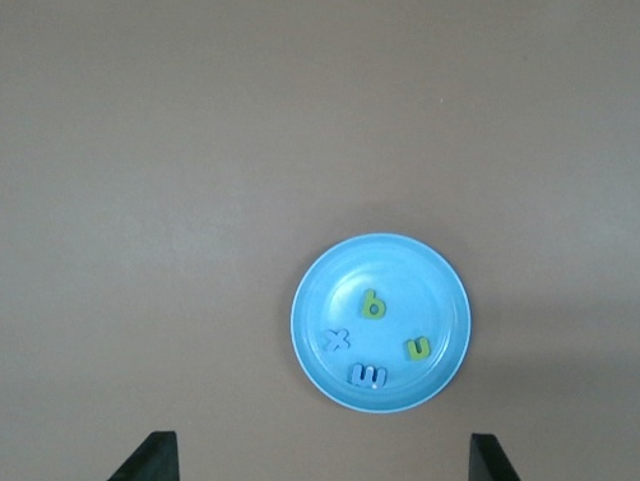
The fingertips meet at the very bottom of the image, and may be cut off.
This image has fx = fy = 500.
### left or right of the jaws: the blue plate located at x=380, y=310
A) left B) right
B

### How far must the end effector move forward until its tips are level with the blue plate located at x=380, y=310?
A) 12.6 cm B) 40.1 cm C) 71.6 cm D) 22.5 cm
B

